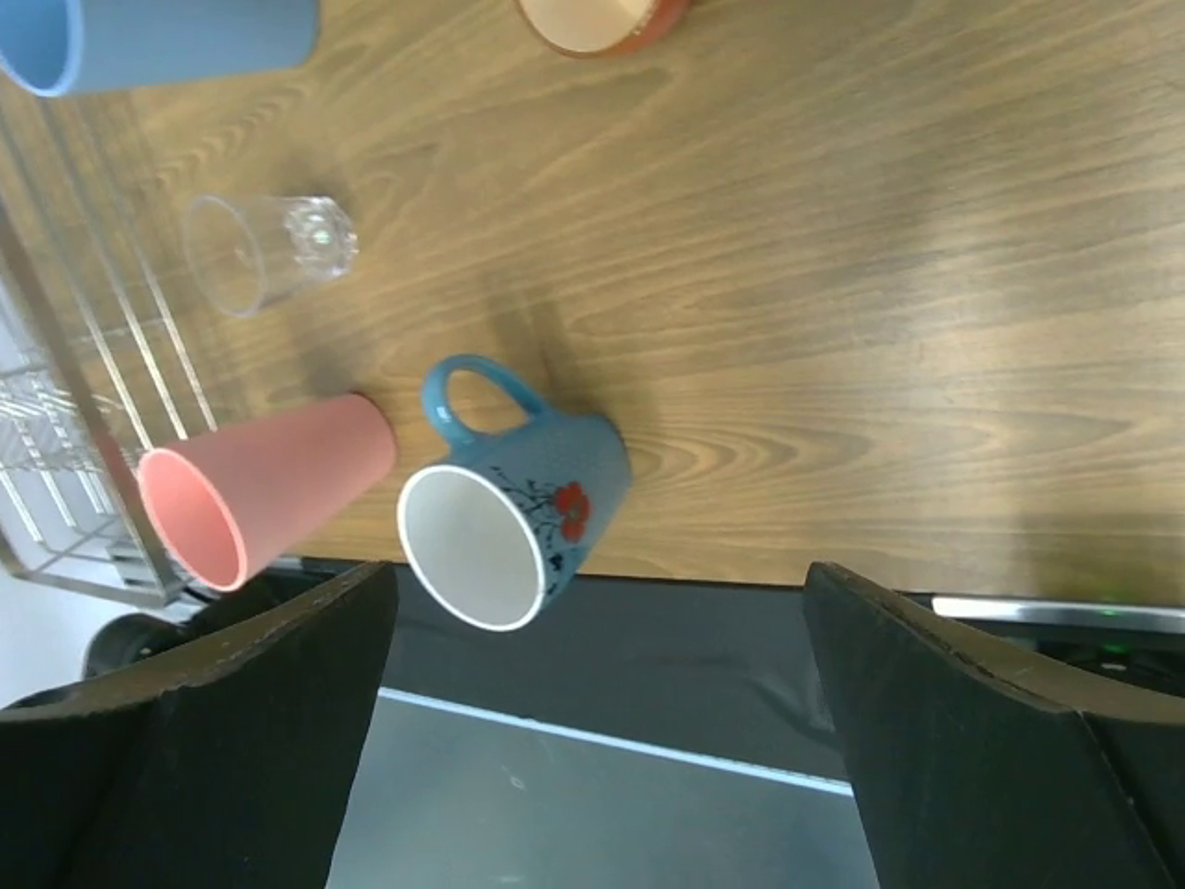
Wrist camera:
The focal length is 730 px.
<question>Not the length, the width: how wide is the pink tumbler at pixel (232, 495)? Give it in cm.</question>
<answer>7.4 centimeters.</answer>
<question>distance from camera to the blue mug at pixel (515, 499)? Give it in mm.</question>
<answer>294 millimeters.</answer>
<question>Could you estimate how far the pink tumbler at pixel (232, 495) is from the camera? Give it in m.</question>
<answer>0.370 meters.</answer>
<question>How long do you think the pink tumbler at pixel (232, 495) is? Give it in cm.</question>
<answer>14.2 centimeters.</answer>
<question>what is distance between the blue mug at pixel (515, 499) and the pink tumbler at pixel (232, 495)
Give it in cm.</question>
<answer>17.3 centimeters.</answer>
